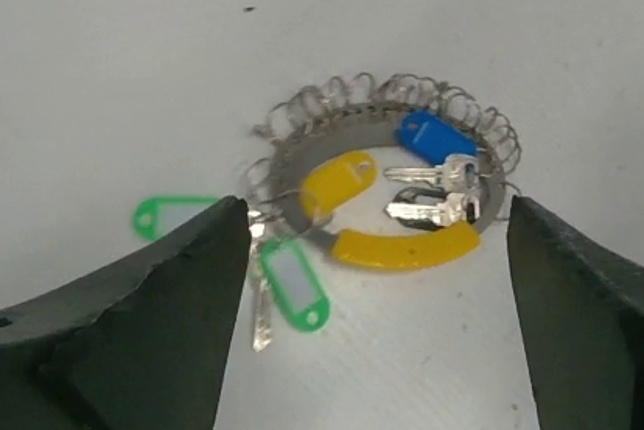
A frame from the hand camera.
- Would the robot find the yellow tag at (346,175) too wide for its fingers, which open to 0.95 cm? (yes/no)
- Yes
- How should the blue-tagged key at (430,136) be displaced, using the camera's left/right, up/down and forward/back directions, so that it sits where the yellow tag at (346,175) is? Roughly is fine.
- Left: 4 cm / down: 2 cm / back: 2 cm
